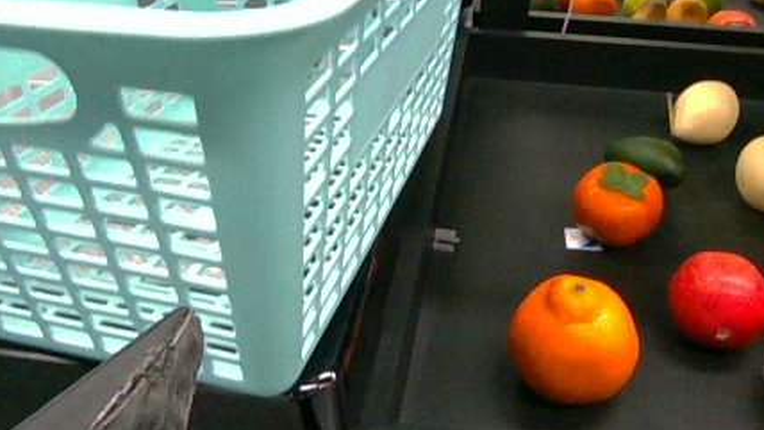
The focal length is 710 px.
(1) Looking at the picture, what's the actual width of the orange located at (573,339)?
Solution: Around 8.9 cm.
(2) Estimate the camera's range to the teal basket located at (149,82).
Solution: Around 20.7 cm.
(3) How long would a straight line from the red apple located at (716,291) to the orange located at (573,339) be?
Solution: Around 13.9 cm.
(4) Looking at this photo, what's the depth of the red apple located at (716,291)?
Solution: Around 53.8 cm.
